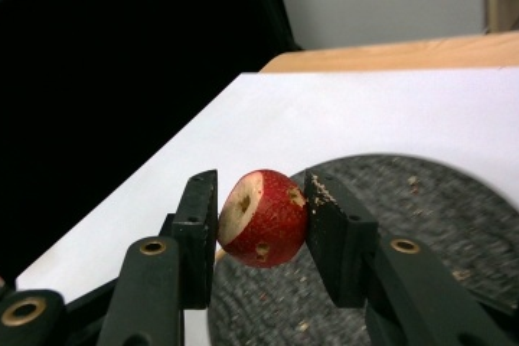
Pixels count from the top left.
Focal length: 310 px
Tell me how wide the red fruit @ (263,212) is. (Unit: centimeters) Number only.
2.6
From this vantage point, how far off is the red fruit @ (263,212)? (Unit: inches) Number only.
3.5
